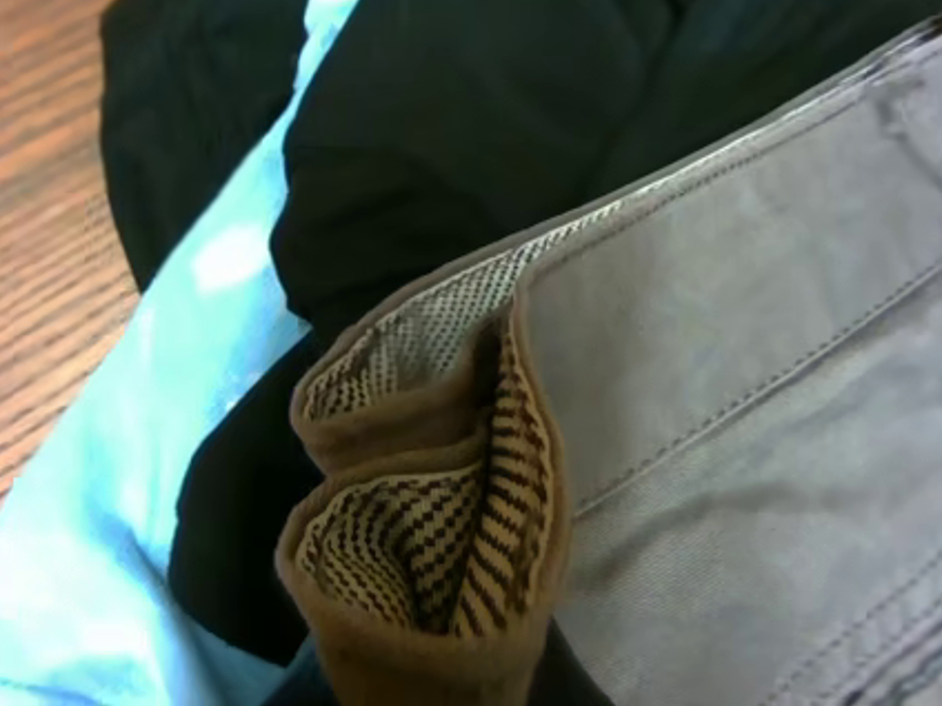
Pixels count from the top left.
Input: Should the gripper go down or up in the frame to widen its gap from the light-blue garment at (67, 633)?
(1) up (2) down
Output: (1)
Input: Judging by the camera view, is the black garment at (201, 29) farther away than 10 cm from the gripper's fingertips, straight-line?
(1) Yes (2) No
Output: (1)
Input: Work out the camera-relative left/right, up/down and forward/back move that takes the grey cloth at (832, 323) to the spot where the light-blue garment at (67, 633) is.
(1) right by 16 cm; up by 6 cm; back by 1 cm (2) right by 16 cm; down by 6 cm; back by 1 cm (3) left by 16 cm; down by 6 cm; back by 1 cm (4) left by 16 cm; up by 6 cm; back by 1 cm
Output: (3)
